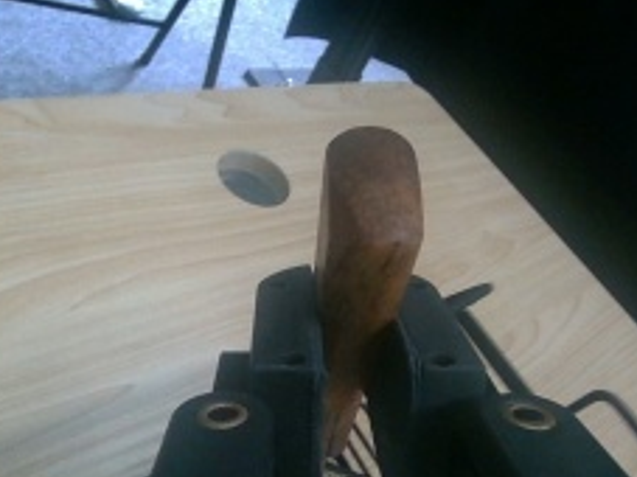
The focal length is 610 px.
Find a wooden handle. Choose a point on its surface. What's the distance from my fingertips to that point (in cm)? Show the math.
Where the fingertips would meet: pixel (335, 341), depth ≈ 11.4 cm
Wooden handle: pixel (366, 245), depth ≈ 7.8 cm
Forward = object depth − fingertip depth = 7.8 − 11.4 = -3.6 cm
Right of the fingertips ≈ 0.1 cm
Down from the fingertips ≈ -1.5 cm
Total distance = √(forward² + right² + down²) = √((-3.6)² + 0.1² + (-1.5)²) = 3.9 cm
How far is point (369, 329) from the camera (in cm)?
8.9
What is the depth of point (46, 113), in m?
0.351
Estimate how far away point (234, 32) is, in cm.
166.3
